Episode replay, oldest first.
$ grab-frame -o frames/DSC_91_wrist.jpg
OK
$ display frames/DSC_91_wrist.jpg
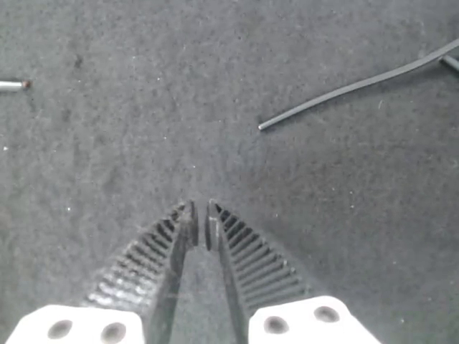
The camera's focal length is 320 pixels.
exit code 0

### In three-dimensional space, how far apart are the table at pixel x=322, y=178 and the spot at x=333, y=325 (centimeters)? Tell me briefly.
They're about 7.4 cm apart.

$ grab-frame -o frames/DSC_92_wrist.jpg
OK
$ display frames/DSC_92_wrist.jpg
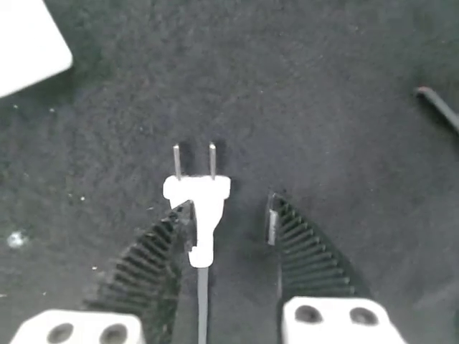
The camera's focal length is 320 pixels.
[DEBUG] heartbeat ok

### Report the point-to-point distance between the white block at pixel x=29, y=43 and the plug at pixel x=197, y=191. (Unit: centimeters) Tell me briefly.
Close to 7.3 cm.

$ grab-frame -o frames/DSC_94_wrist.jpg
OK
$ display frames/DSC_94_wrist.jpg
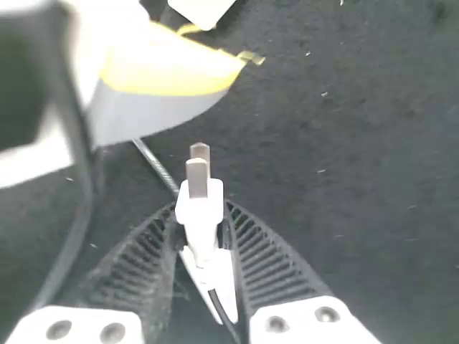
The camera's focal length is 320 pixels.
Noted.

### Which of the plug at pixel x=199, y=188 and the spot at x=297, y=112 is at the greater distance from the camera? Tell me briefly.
the spot at x=297, y=112

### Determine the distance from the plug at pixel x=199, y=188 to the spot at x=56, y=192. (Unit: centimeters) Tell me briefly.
Approximately 10.3 cm.

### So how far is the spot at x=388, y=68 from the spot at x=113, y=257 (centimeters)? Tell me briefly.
It comes to 18.8 cm.

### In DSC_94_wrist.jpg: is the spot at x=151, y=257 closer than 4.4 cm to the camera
No.

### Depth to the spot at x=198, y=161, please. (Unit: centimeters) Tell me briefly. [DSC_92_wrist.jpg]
Its depth is about 12.3 cm.

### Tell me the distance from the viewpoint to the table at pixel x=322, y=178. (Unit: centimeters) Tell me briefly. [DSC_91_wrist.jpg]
The depth is 13.8 cm.

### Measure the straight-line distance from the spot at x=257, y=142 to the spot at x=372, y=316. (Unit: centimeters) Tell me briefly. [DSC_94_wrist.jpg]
It comes to 11.5 cm.

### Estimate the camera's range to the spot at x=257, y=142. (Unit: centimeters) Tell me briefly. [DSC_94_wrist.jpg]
Estimated at 18.4 cm.

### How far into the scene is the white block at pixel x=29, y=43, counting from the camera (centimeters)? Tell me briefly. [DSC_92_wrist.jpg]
Close to 10.3 cm.

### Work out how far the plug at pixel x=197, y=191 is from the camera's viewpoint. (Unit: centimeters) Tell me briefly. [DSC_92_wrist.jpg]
Estimated at 12.3 cm.

